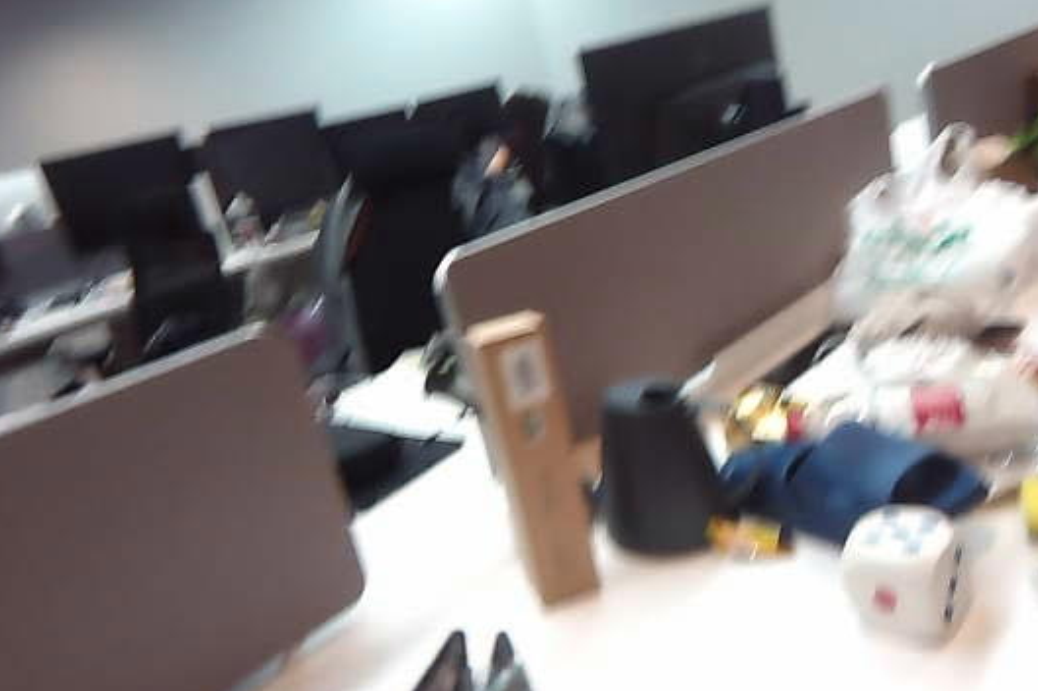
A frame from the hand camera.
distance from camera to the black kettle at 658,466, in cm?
92.7 cm.

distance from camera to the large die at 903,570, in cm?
72.3 cm.

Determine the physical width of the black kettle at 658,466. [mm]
Roughly 121 mm.

